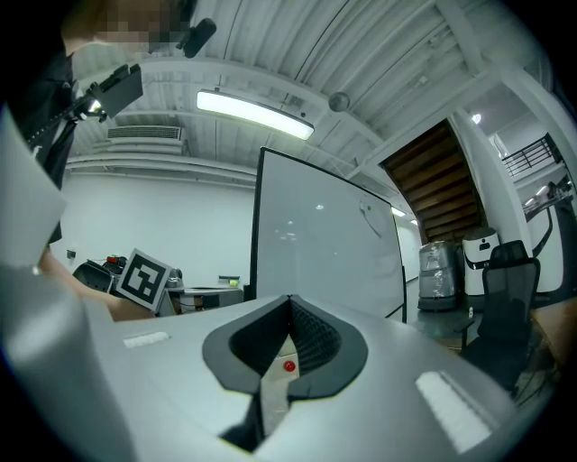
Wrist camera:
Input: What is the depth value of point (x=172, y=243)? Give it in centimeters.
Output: 159.0 cm.
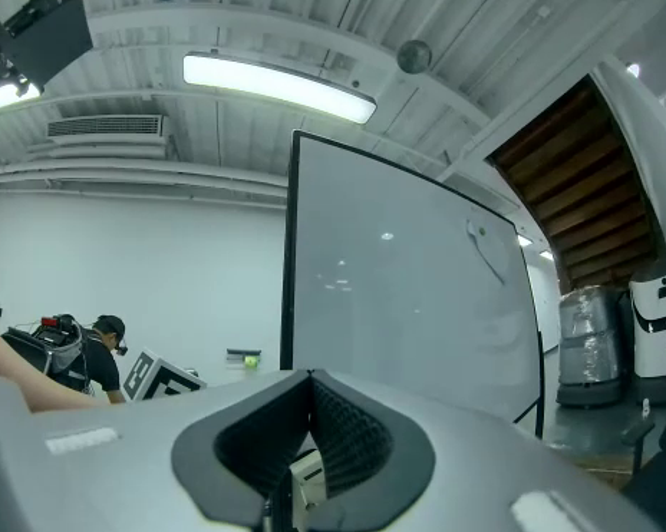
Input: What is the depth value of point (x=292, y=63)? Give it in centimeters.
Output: 113.1 cm.
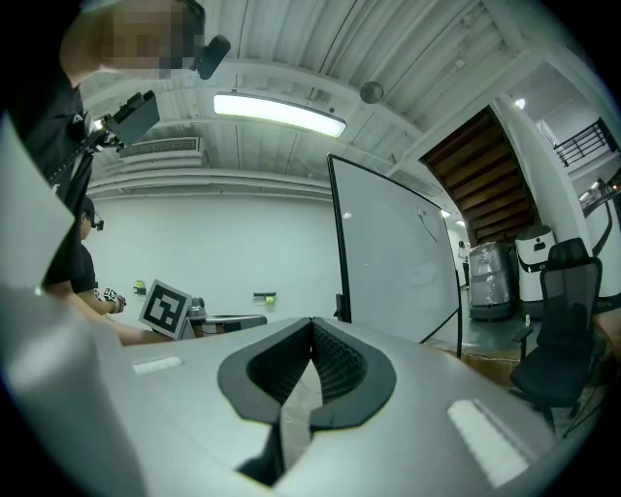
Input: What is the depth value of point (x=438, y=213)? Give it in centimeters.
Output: 96.1 cm.
